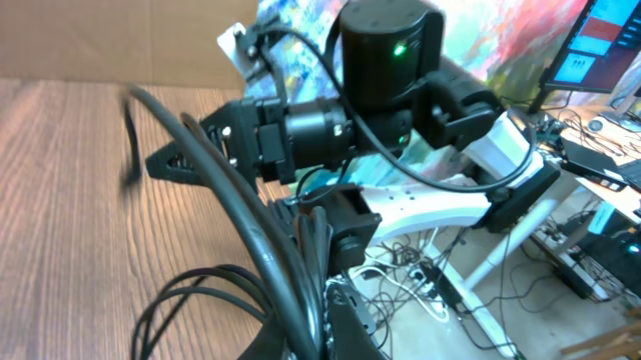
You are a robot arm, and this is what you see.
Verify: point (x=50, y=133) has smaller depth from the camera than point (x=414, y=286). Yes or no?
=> yes
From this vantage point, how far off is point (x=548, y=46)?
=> 1.256 m from the camera.
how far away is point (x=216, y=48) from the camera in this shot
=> I'd say 0.735 m.
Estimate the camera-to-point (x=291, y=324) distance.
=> 0.066 m, roughly.
